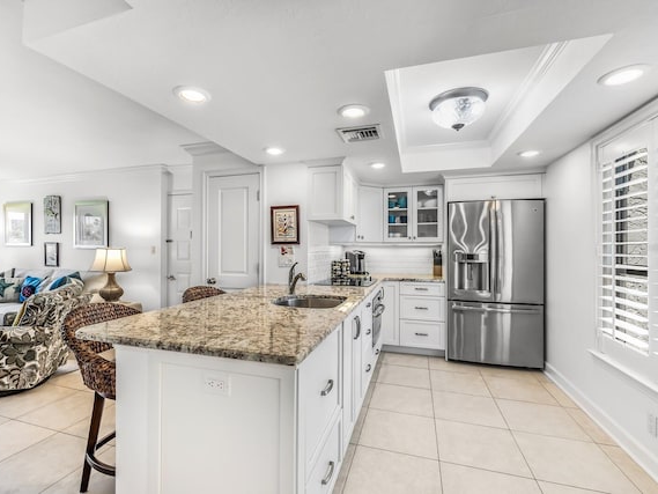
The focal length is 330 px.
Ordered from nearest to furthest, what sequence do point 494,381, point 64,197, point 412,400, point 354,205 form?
point 412,400
point 494,381
point 354,205
point 64,197

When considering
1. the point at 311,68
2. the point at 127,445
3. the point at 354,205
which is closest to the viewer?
the point at 127,445

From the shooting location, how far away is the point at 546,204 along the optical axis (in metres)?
3.42

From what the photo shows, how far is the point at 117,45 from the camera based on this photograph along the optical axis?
1.31 m

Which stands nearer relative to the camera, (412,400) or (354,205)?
(412,400)

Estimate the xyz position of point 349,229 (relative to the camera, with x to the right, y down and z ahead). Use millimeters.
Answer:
(263, -225, 4238)

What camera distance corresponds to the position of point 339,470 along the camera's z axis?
1.79 m

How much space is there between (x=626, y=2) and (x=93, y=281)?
19.5 ft

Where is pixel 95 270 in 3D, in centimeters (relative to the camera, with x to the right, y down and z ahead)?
(-310, 31, 419)

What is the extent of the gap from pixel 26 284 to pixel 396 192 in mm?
5160

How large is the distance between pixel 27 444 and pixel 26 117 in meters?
2.77

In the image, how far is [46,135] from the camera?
11.1ft

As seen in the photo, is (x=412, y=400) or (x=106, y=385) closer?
(x=106, y=385)

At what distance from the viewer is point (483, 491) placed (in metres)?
1.74

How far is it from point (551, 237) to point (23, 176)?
7575 millimetres

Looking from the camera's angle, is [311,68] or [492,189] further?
[492,189]

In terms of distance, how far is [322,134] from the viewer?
2.46 metres

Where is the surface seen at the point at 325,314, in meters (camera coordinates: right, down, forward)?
(-0.02, 0.35, 1.71)

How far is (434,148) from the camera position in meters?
3.55

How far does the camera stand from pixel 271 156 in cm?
300

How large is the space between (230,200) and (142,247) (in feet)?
7.25

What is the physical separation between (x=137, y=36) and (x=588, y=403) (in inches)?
145

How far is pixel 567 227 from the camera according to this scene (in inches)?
117
